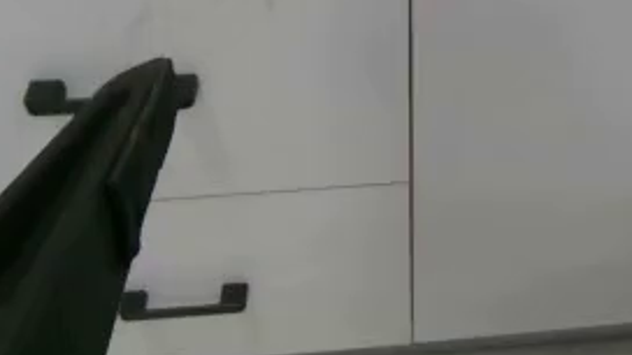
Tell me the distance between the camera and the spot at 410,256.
Approximately 62.1 cm
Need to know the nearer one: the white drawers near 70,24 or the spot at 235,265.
The white drawers near 70,24
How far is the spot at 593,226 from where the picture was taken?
Approximately 60.1 cm
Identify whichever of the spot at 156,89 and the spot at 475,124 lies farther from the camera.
The spot at 475,124
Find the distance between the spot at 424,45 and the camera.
Approximately 47.6 cm
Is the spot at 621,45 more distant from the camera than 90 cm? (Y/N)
N
